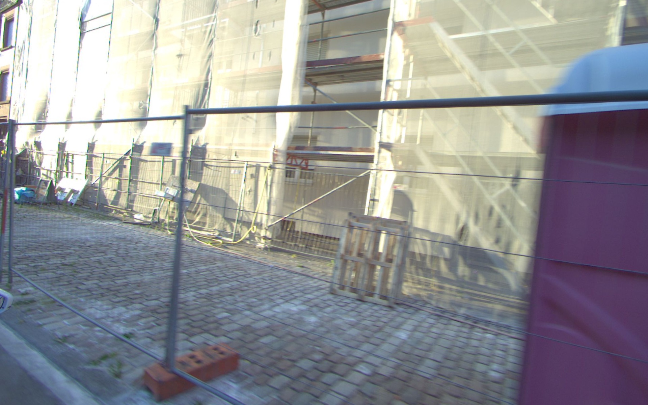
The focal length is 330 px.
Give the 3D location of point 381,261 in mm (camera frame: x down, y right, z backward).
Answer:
(763, 884, -5248)

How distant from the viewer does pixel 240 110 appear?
2.02 m

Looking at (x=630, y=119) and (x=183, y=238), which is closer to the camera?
(x=630, y=119)

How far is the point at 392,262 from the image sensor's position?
17.5ft

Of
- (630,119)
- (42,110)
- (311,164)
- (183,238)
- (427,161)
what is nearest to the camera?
(630,119)

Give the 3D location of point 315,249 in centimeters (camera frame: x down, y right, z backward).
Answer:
(98, -27, -893)

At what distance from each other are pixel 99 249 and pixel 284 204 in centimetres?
478

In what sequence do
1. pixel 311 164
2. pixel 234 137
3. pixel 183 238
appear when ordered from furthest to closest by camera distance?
pixel 234 137 > pixel 311 164 > pixel 183 238

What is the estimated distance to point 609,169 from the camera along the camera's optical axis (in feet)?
4.59

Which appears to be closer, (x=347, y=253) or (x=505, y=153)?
(x=347, y=253)

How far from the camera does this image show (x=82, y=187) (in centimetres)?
1253

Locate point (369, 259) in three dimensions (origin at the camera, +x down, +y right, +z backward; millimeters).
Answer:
(723, 681, -5205)

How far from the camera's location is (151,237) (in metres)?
8.39

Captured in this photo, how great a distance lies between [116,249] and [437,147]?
7270 mm

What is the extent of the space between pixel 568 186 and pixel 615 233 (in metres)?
0.25

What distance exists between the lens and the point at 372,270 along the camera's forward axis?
17.4 ft

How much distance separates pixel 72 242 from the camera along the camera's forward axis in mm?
6935

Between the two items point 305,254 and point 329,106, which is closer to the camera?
point 329,106

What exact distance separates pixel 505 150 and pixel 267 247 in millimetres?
5722

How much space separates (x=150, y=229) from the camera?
9.51 m

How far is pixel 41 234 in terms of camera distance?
24.3 ft

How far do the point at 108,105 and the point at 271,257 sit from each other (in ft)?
33.5

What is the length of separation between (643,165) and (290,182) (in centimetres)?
941
